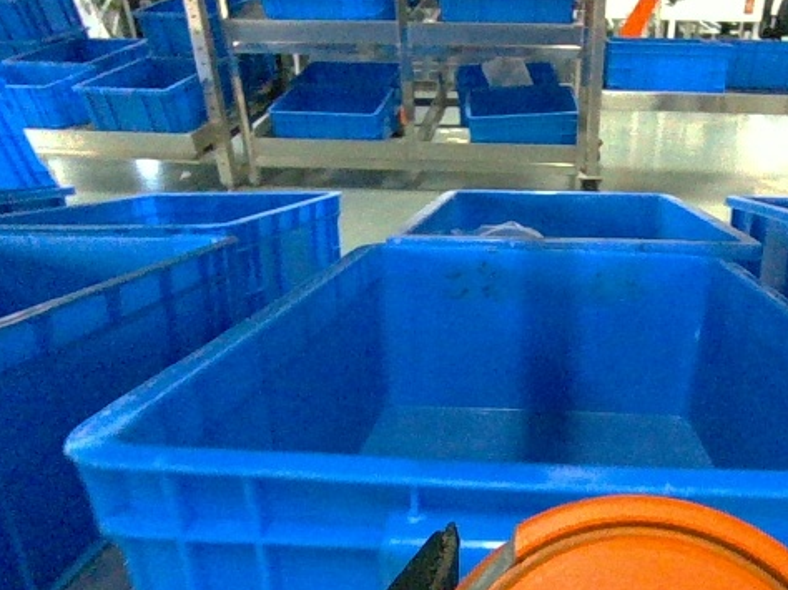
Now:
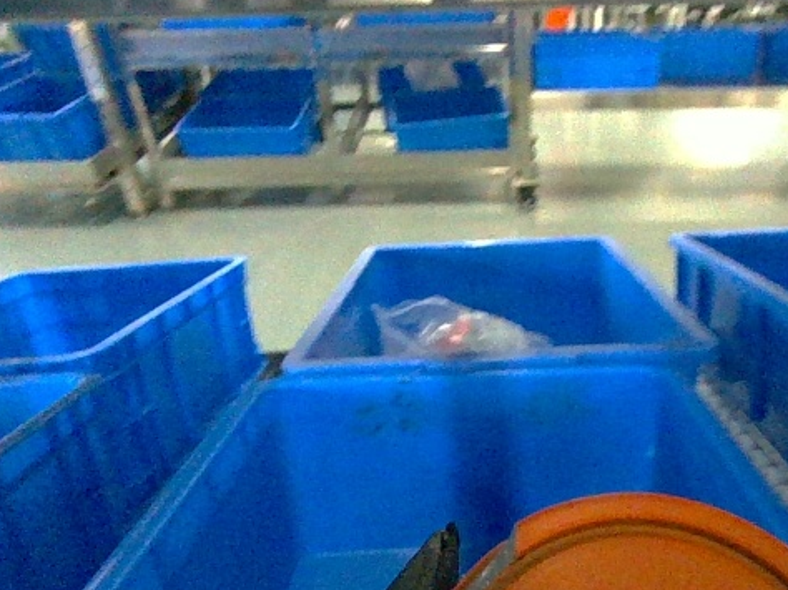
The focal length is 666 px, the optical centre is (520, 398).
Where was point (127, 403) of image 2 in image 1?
[247, 275]
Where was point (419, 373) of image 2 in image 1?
[502, 247]
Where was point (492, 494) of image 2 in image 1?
[555, 363]
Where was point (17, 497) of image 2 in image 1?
[179, 306]
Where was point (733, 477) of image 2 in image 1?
[767, 307]
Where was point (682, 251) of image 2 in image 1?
[736, 207]
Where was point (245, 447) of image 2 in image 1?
[358, 282]
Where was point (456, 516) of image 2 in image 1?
[519, 383]
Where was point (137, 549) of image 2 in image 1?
[292, 300]
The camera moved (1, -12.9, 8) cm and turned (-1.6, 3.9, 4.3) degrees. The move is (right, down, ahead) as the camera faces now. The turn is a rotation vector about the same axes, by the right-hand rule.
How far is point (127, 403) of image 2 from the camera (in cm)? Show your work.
Same point in image 1: (247, 275)
Lens distortion: small
Corrected for the turn = (247, 275) rotated by (1.6, -3.9, -4.3) degrees = (181, 275)
Parallax in y = 275 - 403 = -128 px
Pixels from centre = 275 - 398 = -123 px
Depth = (focal length * move down - pixels from centre * move ahead) / parallax = (666 * (-12.9) - (-123) * 8) / (-128) = (-8591.4 - (-984)) / (-128) = -7607.4 / (-128) = 59.4 cm
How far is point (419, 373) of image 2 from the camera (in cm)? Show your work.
Same point in image 1: (502, 247)
Lens distortion: small
Corrected for the turn = (502, 247) rotated by (1.6, -3.9, -4.3) degrees = (444, 230)
Parallax in y = 230 - 373 = -143 px
Pixels from centre = 230 - 398 = -168 px
Depth = (focal length * move down - pixels from centre * move ahead) / parallax = (666 * (-12.9) - (-168) * 8) / (-143) = (-8591.4 - (-1344)) / (-143) = -7247.4 / (-143) = 50.7 cm
